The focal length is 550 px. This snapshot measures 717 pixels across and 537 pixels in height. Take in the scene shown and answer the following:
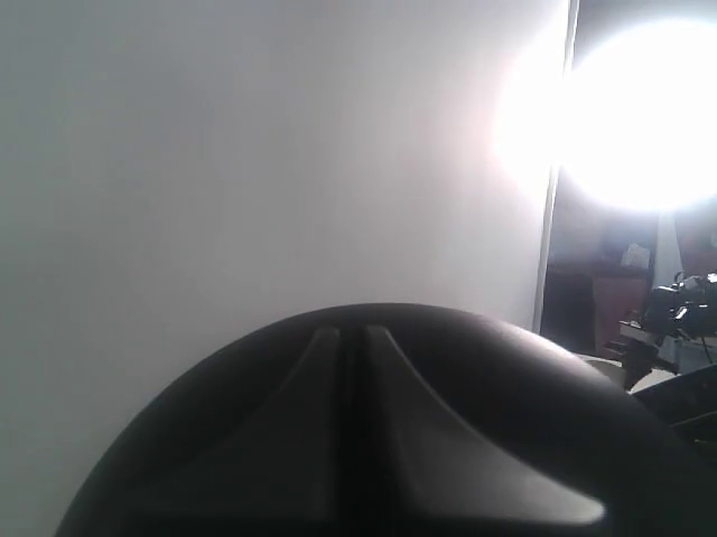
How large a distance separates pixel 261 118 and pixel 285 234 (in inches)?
5.42

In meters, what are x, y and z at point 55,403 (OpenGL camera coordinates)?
(-0.241, -0.128, -0.448)

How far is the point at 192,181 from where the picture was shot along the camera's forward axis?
0.529 m

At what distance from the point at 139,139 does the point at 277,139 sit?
0.171 meters

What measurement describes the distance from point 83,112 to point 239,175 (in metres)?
0.167

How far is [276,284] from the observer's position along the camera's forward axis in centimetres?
65.0

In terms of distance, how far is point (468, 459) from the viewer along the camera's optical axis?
67 mm

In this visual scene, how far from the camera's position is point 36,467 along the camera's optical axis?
44.1 cm

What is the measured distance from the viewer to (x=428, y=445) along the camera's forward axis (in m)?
0.071

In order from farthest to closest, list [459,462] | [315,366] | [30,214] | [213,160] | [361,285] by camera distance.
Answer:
1. [361,285]
2. [213,160]
3. [30,214]
4. [315,366]
5. [459,462]

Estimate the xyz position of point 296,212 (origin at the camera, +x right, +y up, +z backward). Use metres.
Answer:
(-0.071, 0.038, -0.662)

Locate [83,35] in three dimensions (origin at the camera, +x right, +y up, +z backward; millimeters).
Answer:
(-212, 163, -435)

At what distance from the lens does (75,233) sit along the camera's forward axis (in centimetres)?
44.3

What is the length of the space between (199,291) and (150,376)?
0.302ft

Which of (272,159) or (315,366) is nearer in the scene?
(315,366)

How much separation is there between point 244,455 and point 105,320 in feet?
1.506

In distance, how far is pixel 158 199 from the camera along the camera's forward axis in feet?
1.649

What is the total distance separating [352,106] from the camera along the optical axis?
0.723 m

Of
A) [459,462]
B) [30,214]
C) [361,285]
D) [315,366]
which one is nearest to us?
[459,462]

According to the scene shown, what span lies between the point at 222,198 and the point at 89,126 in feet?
0.489

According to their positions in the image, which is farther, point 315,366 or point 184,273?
point 184,273

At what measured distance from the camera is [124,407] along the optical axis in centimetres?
50.6
